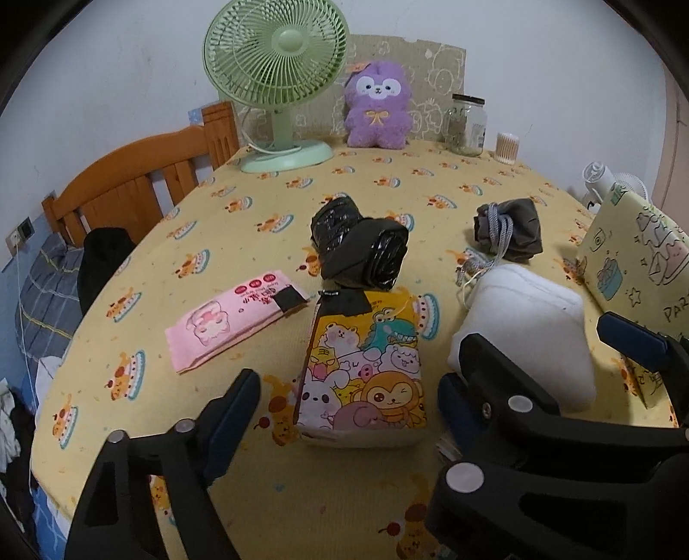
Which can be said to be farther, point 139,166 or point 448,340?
point 139,166

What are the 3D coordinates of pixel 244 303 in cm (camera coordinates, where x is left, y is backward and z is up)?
(6.3, -15.4, -0.1)

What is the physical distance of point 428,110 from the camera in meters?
0.496

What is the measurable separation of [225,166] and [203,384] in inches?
18.78

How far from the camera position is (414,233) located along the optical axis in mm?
223

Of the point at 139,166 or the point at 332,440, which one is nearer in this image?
the point at 332,440

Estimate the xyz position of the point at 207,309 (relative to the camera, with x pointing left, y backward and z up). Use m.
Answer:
(0.088, -0.151, -0.005)

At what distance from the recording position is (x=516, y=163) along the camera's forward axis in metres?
0.480

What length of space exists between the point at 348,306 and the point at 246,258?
0.119 m

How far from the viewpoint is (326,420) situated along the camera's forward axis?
0.090m

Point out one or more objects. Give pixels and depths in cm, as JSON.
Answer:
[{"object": "cartoon tissue pack", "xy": [366, 366], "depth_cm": 10.5}, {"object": "black bag roll", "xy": [362, 246], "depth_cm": 14.3}, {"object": "pink wipes pack", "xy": [233, 319], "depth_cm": 14.5}, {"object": "yellow tablecloth", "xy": [302, 207], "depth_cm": 26.8}]

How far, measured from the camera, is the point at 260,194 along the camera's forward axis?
30.6cm

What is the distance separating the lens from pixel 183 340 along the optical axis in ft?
0.448

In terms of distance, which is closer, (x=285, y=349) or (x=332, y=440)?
(x=332, y=440)

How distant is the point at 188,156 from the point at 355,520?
2.460 feet

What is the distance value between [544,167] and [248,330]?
879 millimetres

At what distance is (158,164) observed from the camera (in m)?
0.509

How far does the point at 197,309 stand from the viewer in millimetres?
153
